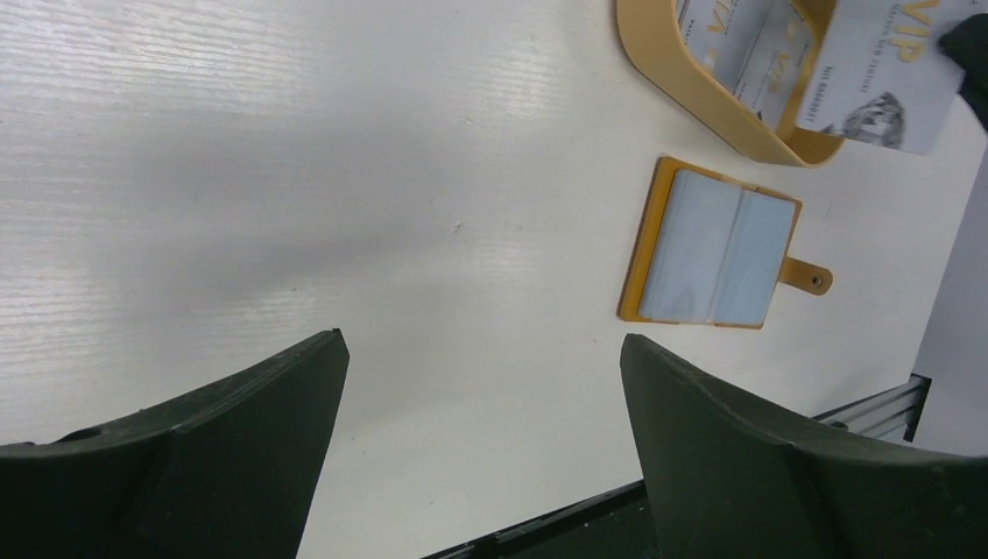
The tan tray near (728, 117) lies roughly 21.5 centimetres from the fingertips.
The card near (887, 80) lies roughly 21.0 centimetres from the fingertips.
